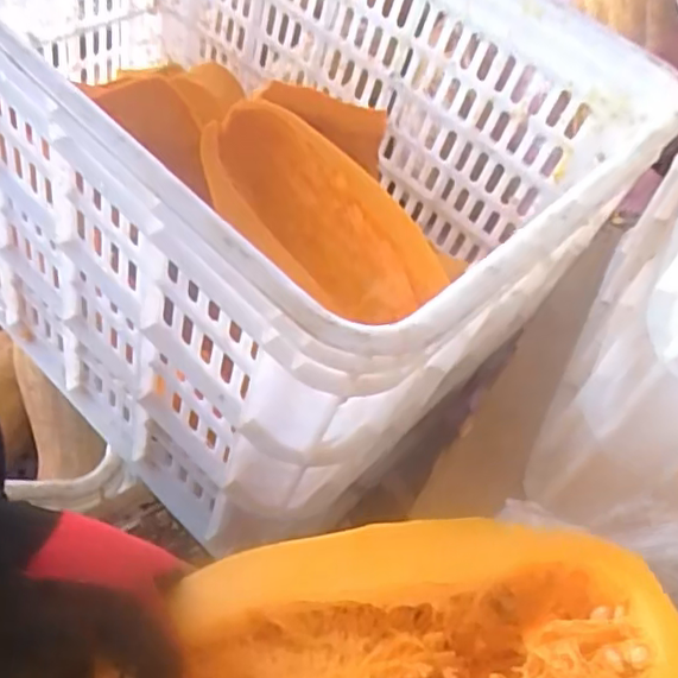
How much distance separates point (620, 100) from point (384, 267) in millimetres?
191

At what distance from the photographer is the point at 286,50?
0.70 meters

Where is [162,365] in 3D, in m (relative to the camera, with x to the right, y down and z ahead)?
(-0.110, 0.016, 0.439)

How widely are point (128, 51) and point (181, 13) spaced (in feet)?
0.23

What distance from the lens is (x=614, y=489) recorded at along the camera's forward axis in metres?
0.43

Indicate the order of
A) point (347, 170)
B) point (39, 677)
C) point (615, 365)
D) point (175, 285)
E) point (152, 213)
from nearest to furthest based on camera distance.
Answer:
point (39, 677), point (152, 213), point (175, 285), point (615, 365), point (347, 170)

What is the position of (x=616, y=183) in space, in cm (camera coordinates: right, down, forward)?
(14.6, -8.3, 41.2)

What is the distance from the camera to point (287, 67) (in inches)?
27.94

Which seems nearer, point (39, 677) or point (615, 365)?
point (39, 677)

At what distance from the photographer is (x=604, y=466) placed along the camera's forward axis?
435 mm

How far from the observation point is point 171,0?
2.449 ft

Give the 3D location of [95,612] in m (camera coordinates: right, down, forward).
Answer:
(-0.093, 0.103, 0.263)

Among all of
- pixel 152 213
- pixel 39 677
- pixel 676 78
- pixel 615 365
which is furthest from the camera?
pixel 676 78

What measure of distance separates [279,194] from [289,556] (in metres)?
0.34

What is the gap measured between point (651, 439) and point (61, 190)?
13.89 inches

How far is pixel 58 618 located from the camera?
0.26m

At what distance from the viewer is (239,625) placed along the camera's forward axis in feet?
0.99

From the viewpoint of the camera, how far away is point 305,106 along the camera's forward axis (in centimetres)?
62.1

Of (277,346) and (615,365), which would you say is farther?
(615,365)

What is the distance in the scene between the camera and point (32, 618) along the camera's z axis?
0.866 ft

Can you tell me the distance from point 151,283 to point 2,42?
0.14 metres

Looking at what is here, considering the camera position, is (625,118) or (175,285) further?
(625,118)

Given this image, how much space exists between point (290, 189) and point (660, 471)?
332mm
